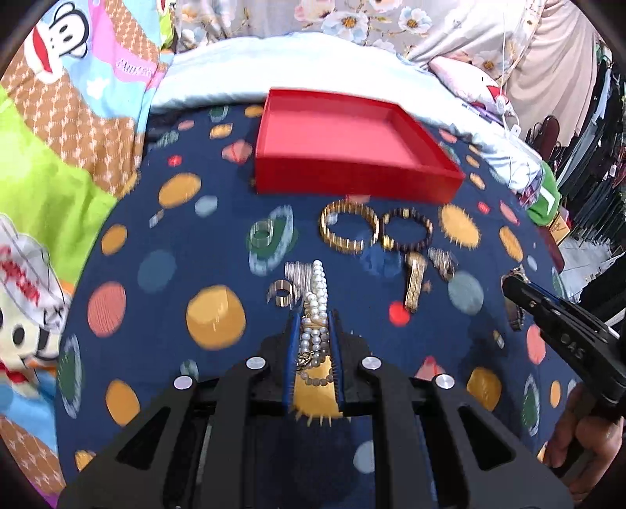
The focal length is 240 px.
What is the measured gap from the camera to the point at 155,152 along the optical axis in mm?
282

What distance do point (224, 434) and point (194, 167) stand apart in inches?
11.65

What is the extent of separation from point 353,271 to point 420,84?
0.882 metres

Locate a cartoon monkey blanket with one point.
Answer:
(59,137)

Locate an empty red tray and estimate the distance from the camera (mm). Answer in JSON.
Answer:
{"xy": [344, 129], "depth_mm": 357}

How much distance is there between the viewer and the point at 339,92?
35.9 centimetres

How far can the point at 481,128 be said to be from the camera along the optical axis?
0.504m

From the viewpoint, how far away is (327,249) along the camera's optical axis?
215 mm

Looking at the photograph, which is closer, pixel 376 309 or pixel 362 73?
pixel 376 309

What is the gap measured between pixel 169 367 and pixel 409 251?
0.232m

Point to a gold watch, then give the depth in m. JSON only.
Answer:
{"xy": [415, 280], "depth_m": 0.199}

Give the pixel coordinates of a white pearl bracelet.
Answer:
[317,290]

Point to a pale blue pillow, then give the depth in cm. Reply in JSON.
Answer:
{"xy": [274, 67], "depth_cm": 47.0}

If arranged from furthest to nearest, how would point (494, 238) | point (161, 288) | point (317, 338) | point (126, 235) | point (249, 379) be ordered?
point (494, 238) > point (126, 235) > point (161, 288) > point (317, 338) > point (249, 379)

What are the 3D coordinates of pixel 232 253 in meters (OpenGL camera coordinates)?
(-0.069, 0.000, -0.199)

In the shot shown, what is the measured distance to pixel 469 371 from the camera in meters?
0.161

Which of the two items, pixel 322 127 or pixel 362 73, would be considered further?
pixel 362 73

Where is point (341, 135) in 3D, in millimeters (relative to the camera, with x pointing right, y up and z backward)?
(45, 187, -344)

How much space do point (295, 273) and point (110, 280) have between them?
177 millimetres

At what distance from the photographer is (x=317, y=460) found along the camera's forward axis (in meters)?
0.115

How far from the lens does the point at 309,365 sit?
10.4 cm

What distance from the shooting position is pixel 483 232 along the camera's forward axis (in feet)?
0.870

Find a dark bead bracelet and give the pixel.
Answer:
(409, 235)
